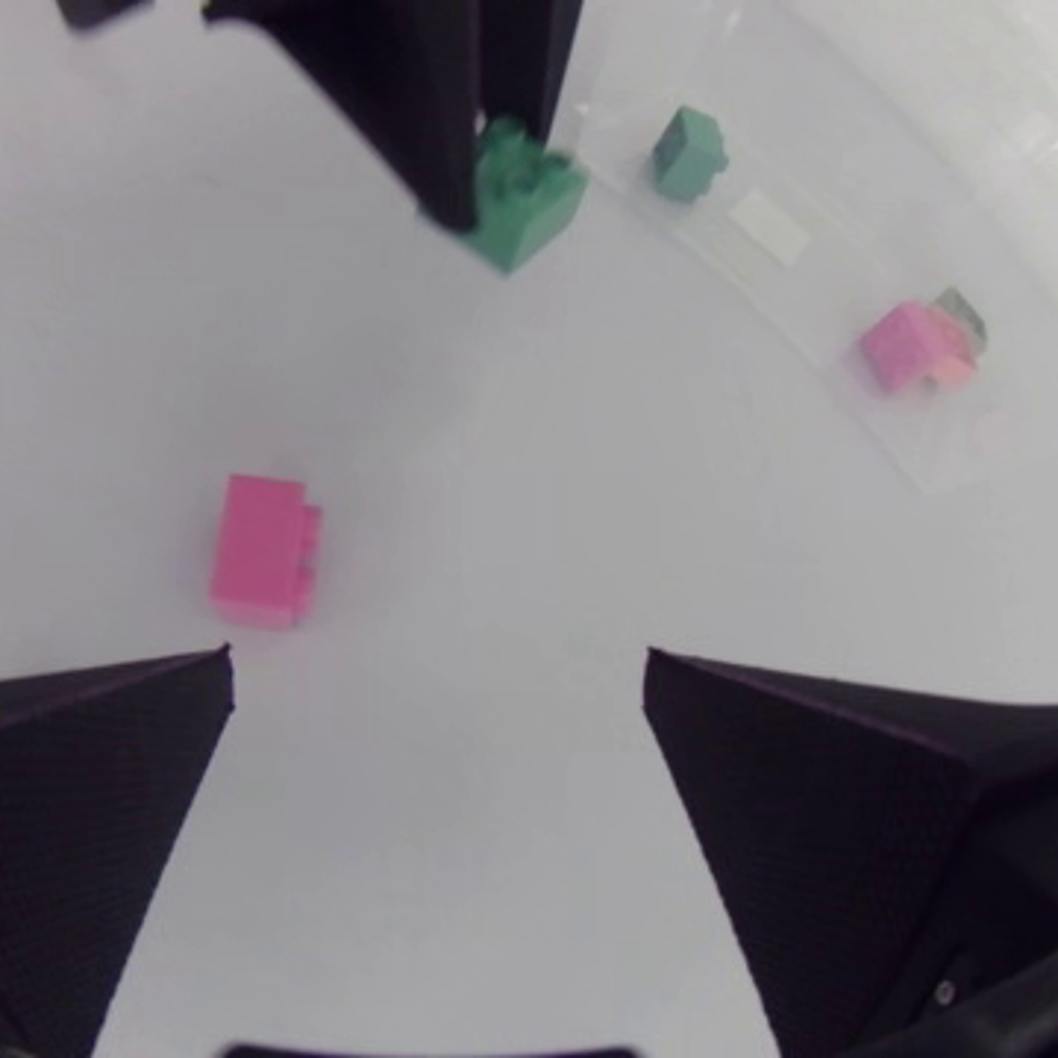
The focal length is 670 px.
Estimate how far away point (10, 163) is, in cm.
20.9
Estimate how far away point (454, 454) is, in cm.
20.3
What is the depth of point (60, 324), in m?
0.19
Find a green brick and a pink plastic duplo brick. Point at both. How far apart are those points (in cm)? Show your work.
Green brick: at (527, 180), depth: about 15.4 cm
Pink plastic duplo brick: at (274, 524), depth: about 15.3 cm
Offset across the image: about 10.5 cm
Depth offset = 15.4 - 15.3 = 0.1 cm
Straight-line distance = sqrt(offset across the image^2 + depth offset^2) = sqrt(10.5^2 + 0.1^2) = 10.5 cm
